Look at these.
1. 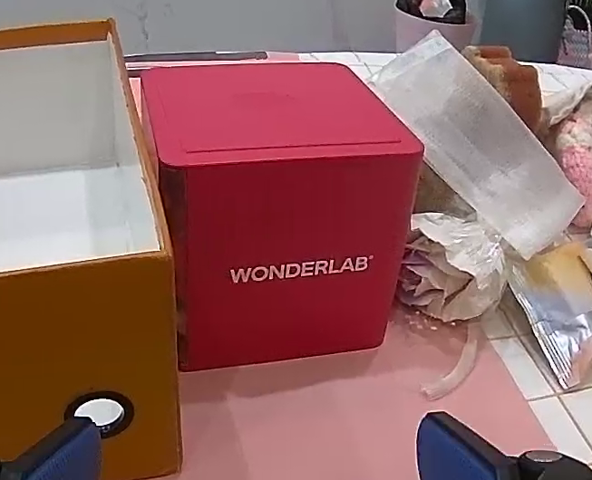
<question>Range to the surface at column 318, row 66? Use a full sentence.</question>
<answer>In this image, the depth of the surface at column 318, row 66 is roughly 35.9 cm.</answer>
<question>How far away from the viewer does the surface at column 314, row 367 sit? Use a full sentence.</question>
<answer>The camera sees the surface at column 314, row 367 at a depth of 33.1 cm.</answer>
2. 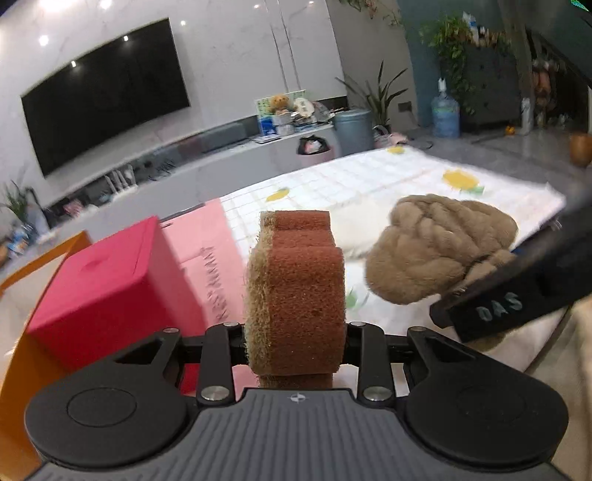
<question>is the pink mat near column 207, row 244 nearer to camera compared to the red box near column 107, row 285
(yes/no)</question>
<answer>no</answer>
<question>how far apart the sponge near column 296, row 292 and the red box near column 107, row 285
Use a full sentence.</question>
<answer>The vector from the sponge near column 296, row 292 to the red box near column 107, row 285 has a length of 12.7 cm.</answer>
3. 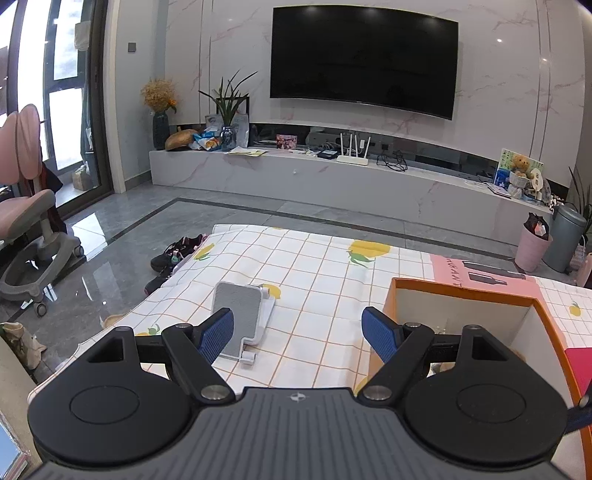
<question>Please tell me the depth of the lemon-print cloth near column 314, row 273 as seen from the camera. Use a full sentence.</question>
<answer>The estimated depth of the lemon-print cloth near column 314, row 273 from the camera is 46.7 cm.</answer>
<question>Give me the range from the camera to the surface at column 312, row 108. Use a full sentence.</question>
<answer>The distance between the lens and the surface at column 312, row 108 is 167.4 cm.</answer>
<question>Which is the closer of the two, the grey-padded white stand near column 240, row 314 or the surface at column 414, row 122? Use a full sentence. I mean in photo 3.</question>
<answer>Comparing how far the grey-padded white stand near column 240, row 314 and the surface at column 414, row 122 are from the camera, the nearer is the grey-padded white stand near column 240, row 314.</answer>
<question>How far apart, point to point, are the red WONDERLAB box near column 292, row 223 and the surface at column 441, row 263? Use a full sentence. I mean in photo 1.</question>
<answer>The distance of the red WONDERLAB box near column 292, row 223 from the surface at column 441, row 263 is about 9.4 cm.</answer>
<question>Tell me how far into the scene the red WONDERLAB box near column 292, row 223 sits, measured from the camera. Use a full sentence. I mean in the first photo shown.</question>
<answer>From where the picture was taken, the red WONDERLAB box near column 292, row 223 is about 28.8 cm away.</answer>
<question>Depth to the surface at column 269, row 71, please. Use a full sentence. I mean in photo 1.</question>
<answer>Relative to the camera, the surface at column 269, row 71 sits at a depth of 34.7 cm.</answer>
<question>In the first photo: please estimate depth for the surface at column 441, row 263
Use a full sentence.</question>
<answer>Seen from the camera, the surface at column 441, row 263 lies at a depth of 34.1 cm.</answer>
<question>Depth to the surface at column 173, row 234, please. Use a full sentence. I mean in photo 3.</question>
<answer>By my estimate, the surface at column 173, row 234 is 135.9 cm from the camera.</answer>
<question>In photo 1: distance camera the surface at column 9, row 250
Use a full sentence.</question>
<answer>The surface at column 9, row 250 has a depth from the camera of 37.4 cm.</answer>
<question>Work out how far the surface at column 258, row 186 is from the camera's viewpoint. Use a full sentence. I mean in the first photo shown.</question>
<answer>The surface at column 258, row 186 has a depth from the camera of 27.3 cm.</answer>
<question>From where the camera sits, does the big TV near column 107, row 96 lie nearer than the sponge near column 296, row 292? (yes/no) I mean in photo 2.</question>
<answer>no</answer>
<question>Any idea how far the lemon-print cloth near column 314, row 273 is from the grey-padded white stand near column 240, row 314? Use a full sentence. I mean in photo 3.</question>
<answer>The distance separating the lemon-print cloth near column 314, row 273 and the grey-padded white stand near column 240, row 314 is roughly 17.8 cm.</answer>
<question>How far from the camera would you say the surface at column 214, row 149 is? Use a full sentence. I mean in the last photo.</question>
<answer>The surface at column 214, row 149 is at a depth of 181.1 cm.</answer>
